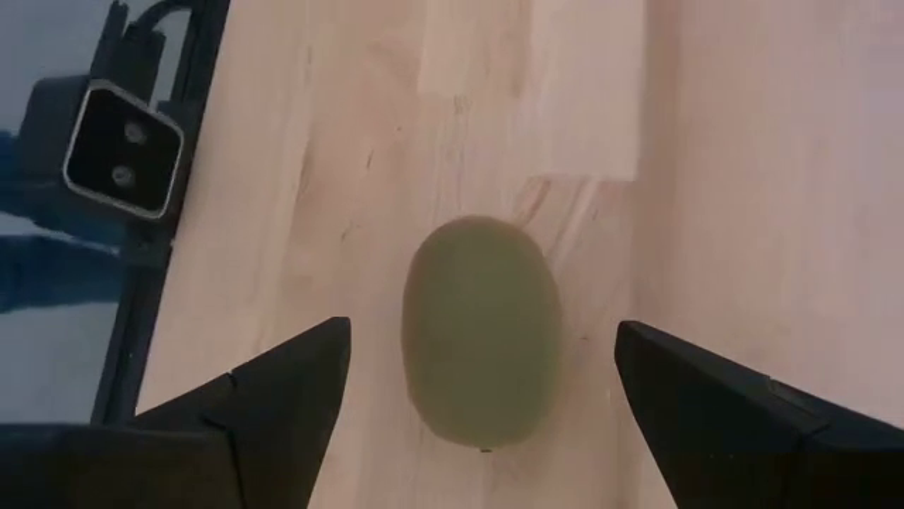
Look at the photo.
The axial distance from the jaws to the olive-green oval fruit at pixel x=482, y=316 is 1.9 cm.
